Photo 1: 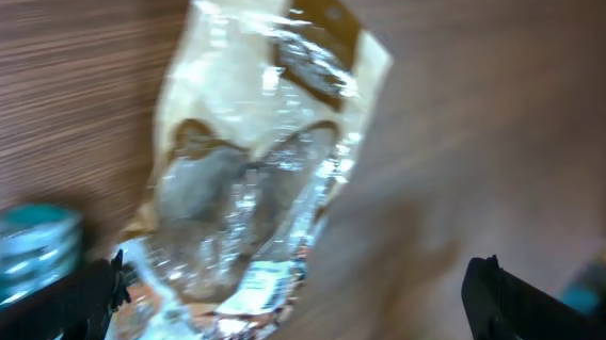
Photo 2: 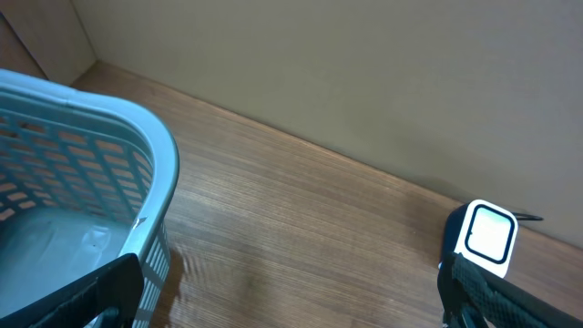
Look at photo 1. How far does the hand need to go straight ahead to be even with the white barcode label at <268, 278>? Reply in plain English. The along-axis distance from the fingertips to the white barcode label at <268, 278> works out to 10.7cm.
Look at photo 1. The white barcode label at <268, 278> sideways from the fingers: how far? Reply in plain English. The left-right offset of the white barcode label at <268, 278> with respect to the end effector is 1.5cm to the left.
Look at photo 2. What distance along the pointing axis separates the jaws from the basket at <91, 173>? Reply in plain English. The forward offset of the basket at <91, 173> from the gripper's fingertips along the gripper's pointing direction is 21.3cm.
